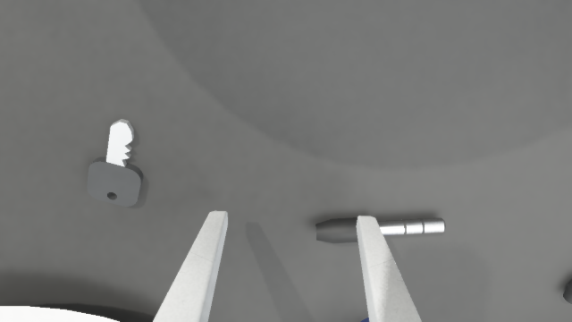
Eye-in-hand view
Input: Does the key at pixel 116,170 lie left or right of the jaws?
Output: Left
Input: distance camera the plug at pixel 349,234
A rough figure will do. Say it as you would aloud.
Output: Sixteen centimetres
Input: Figure out whether the plug at pixel 349,234 lies left or right of the hand.
Output: Right
Input: Which sits nearest the claw tips: pixel 548,315 or pixel 279,16?
Output: Pixel 279,16
Input: How far do the fingertips need to slide left or right to match up with pixel 45,303? A rough figure will do. Say it as you would aloud.
Output: Left: thirteen centimetres
